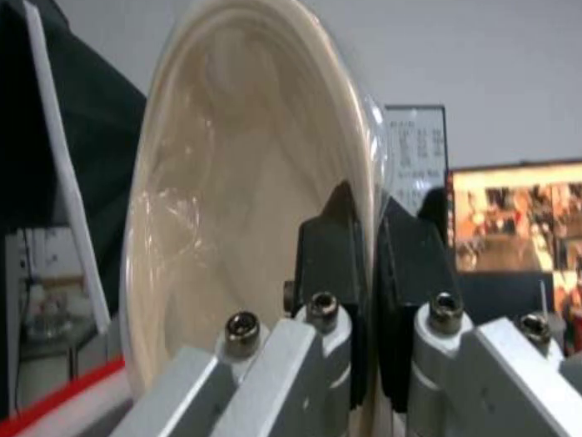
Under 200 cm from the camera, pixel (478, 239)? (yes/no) yes
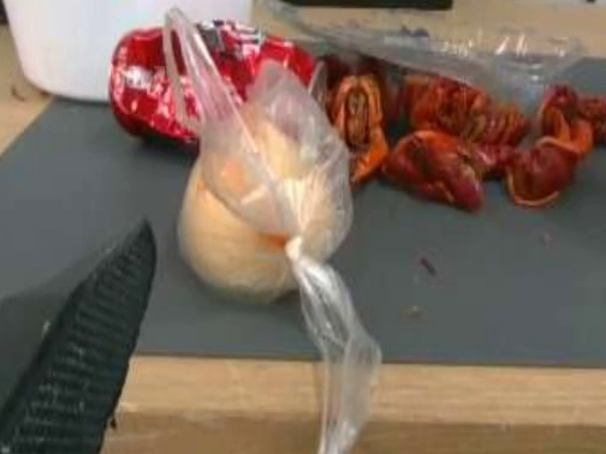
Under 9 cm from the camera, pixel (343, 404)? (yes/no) no
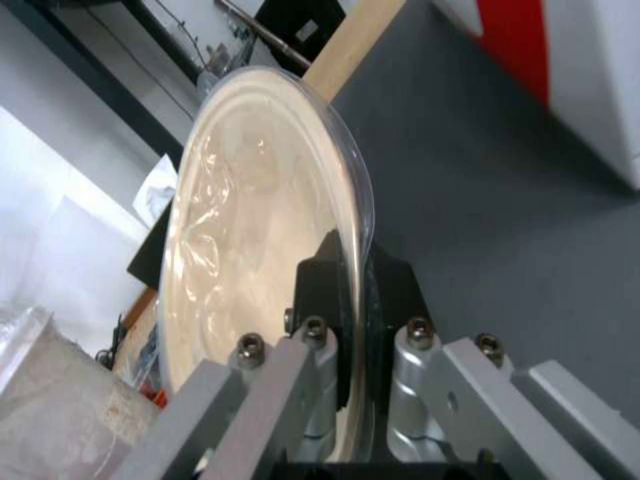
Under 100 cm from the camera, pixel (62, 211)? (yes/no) yes
